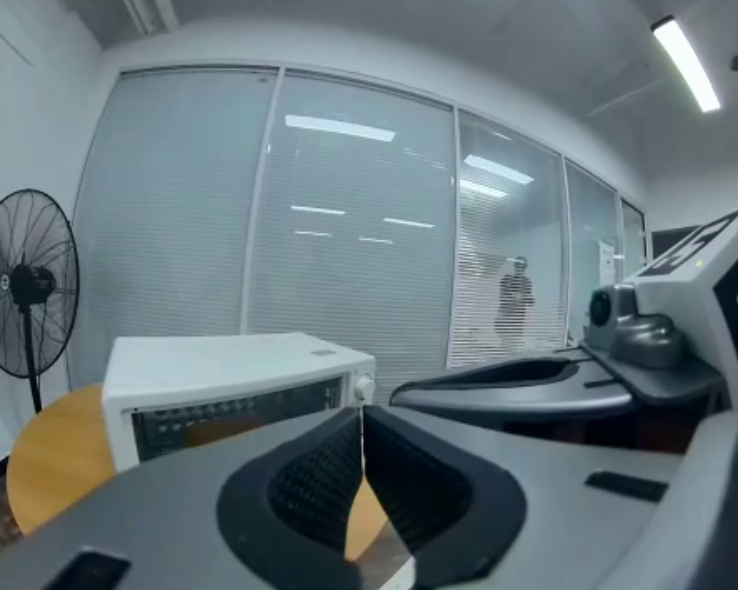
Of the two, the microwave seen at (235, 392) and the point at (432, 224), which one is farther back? Farther: the point at (432, 224)
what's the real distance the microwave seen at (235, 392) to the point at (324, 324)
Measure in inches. About 35.4 inches, straight-line.
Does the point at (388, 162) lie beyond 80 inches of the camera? no
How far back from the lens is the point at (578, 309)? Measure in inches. Estimated at 65.7 inches.
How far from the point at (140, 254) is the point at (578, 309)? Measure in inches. Just about 112.0 inches.
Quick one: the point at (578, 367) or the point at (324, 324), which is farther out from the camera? The point at (324, 324) is farther.
